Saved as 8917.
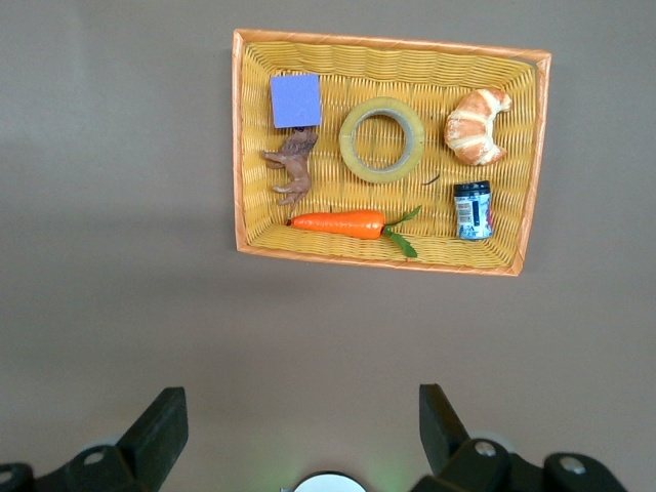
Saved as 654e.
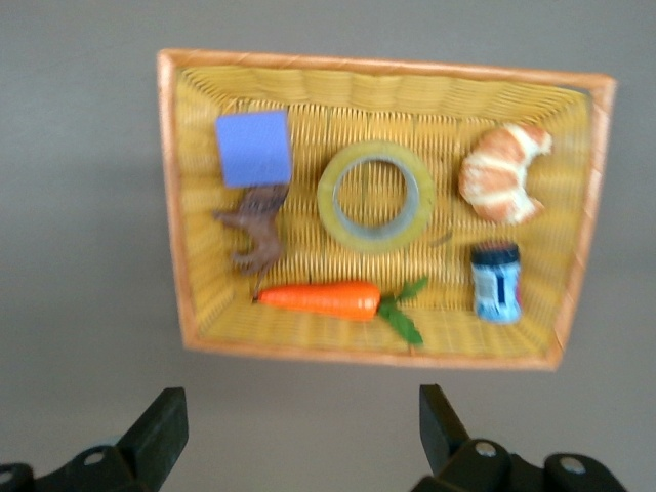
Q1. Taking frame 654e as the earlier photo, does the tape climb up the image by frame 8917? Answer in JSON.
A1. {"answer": "yes"}

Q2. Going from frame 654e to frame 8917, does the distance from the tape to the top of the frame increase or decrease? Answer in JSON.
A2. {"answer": "decrease"}

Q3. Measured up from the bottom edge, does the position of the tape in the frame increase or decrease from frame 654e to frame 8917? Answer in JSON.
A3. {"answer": "increase"}

